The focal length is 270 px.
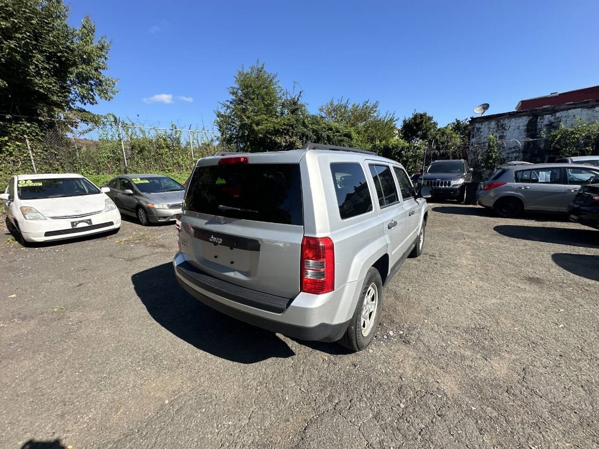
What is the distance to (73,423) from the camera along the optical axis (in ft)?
6.12

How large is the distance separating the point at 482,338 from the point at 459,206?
9.57m

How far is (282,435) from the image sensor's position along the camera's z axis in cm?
180

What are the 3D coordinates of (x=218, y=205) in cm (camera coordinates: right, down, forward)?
(-74, -18, 247)

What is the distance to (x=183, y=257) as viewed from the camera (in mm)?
2920

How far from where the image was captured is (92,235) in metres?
6.61

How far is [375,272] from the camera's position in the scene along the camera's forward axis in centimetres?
260

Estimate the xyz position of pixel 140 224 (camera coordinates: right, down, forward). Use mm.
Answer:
(-4587, 7, 7812)

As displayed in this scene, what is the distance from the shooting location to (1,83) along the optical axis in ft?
28.3

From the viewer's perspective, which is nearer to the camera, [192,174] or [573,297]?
[192,174]

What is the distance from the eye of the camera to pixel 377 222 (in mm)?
2668

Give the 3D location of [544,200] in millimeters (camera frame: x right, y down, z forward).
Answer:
(6940, -669, 7688)

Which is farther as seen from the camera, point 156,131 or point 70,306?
point 156,131

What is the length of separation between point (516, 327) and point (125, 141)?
14.8 metres

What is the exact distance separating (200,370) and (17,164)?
1233cm

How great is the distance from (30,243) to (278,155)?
6903 millimetres

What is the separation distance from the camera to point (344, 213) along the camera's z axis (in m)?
2.20

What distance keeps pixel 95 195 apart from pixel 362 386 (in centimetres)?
718

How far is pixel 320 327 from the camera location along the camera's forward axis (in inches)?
79.3

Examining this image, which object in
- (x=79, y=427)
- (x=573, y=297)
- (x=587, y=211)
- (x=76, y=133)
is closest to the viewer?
(x=79, y=427)

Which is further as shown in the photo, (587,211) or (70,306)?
(587,211)

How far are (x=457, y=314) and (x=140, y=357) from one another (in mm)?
3415

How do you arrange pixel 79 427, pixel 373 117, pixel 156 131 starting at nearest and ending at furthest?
pixel 79 427 < pixel 156 131 < pixel 373 117
